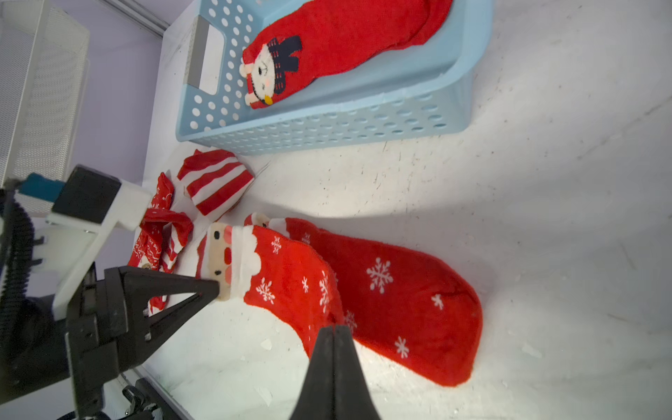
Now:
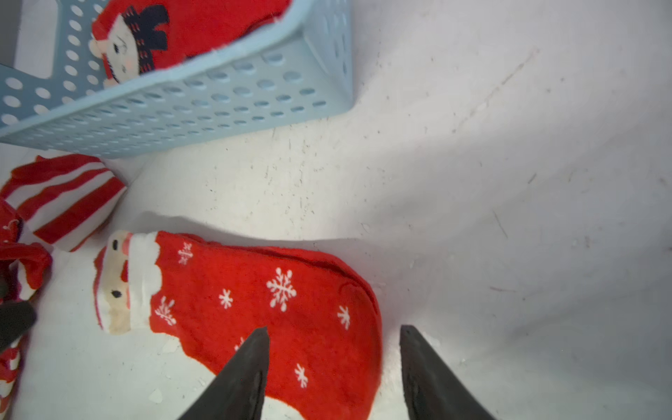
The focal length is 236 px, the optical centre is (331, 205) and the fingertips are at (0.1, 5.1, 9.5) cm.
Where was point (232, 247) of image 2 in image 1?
[340, 237]
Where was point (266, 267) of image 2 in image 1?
[366, 257]
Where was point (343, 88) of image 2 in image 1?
[466, 113]
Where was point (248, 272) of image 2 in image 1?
[350, 259]
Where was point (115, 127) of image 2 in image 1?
[268, 135]
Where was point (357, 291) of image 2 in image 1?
[456, 288]
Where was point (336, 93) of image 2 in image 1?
[460, 118]
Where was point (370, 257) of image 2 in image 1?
[473, 264]
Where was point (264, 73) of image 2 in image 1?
[408, 105]
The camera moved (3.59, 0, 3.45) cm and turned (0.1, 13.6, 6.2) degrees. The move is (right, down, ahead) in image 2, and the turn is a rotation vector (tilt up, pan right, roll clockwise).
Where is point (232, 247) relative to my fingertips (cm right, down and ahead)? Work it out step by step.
Match in image 1: (340, 237)
Lens distortion: small
With the camera's turn undone = (340, 237) rotated by (-0.1, -13.6, -6.2) degrees = (287, 240)
Parallax in x = 287 - 232 = 55 px
Pixels from centre = 287 - 331 = -44 px
Depth = (focal length × move right - pixels from centre × move ahead) / parallax = (236 × 3.59 - (-44) × 3.45) / 55 = (847.24 - (-151.8)) / 55 = 999.04 / 55 = 18.2 cm
Right of the camera ≈ -7.7 cm
Down from the camera ≈ 3.0 cm
Offset = (right, down, depth) - fingertips = (-7.7, 3.0, 18.2) - (0.1, 5.1, 9.5) = (-7.8, -2.1, 8.7) cm
Between the fingers? no
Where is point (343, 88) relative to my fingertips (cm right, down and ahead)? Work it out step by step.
Match in image 1: (466, 113)
Lens distortion: small
With the camera's turn undone = (466, 113) rotated by (-0.1, -13.6, -6.2) degrees = (390, 112)
Parallax in x = 390 - 343 = 47 px
Pixels from centre = 390 - 331 = 59 px
Depth = (focal length × move right - pixels from centre × move ahead) / parallax = (236 × 3.59 - 59 × 3.45) / 47 = (847.24 - 203.55) / 47 = 643.69 / 47 = 13.7 cm
Right of the camera ≈ 0.7 cm
Down from the camera ≈ -6.4 cm
Offset = (right, down, depth) - fingertips = (0.7, -6.4, 13.7) - (0.1, 5.1, 9.5) = (0.6, -11.5, 4.2) cm
Between the fingers? no
